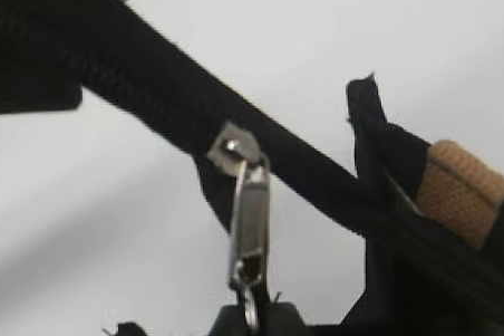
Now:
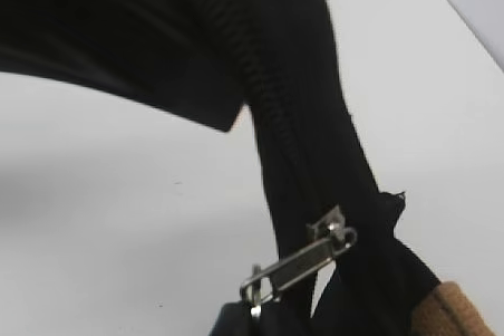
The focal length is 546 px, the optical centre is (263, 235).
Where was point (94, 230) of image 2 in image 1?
[166, 235]
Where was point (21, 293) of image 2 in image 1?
[124, 310]
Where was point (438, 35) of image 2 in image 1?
out of view
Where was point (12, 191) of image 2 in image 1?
[90, 227]
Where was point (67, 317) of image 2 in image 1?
[167, 318]
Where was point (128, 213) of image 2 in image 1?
[190, 209]
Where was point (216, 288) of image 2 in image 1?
[288, 246]
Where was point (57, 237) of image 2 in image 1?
[138, 252]
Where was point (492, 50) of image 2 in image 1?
out of view
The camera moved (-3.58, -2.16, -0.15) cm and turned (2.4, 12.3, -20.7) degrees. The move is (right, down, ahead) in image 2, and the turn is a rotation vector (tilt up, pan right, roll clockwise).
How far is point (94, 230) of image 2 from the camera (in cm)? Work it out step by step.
In image 1: (166, 235)
Lens distortion: small
Corrected for the turn = (166, 235) rotated by (-2.4, -12.3, 20.7) degrees = (44, 200)
Disparity in x = 44 - 94 = -50 px
Pixels from centre = 44 - 263 = -219 px
Depth = (focal length * move right - pixels from centre * move ahead) / disparity = (546 * (-3.58) - (-219) * (-0.15)) / (-50) = (-1954.68 - 32.85) / (-50) = -1987.53 / (-50) = 39.8 cm
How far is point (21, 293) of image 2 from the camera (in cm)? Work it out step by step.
In image 1: (124, 310)
Lens distortion: small
Corrected for the turn = (124, 310) rotated by (-2.4, -12.3, 20.7) degrees = (-33, 259)
Disparity in x = -33 - 21 = -54 px
Pixels from centre = -33 - 263 = -296 px
Depth = (focal length * move right - pixels from centre * move ahead) / disparity = (546 * (-3.58) - (-296) * (-0.15)) / (-54) = (-1954.68 - 44.4) / (-54) = -1999.08 / (-54) = 37.0 cm
